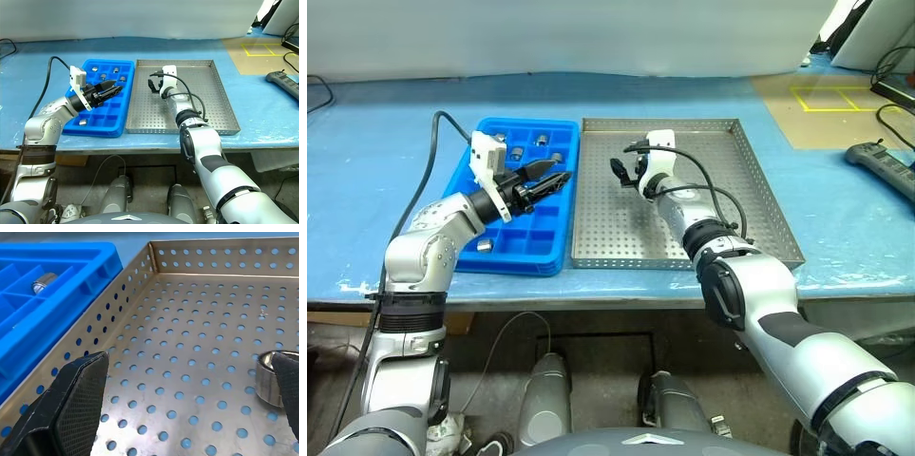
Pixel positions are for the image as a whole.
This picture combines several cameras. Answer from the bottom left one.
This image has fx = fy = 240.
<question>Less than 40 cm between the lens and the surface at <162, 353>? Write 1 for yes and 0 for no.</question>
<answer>1</answer>
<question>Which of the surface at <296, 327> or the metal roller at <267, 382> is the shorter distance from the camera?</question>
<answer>the metal roller at <267, 382></answer>
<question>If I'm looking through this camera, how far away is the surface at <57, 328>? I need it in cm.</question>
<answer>about 17.3 cm</answer>
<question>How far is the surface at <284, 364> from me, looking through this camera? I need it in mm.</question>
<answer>about 88 mm</answer>
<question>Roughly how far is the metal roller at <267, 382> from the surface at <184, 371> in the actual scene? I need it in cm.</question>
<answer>about 5.9 cm</answer>
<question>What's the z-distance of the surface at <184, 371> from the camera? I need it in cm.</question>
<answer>about 17.1 cm</answer>
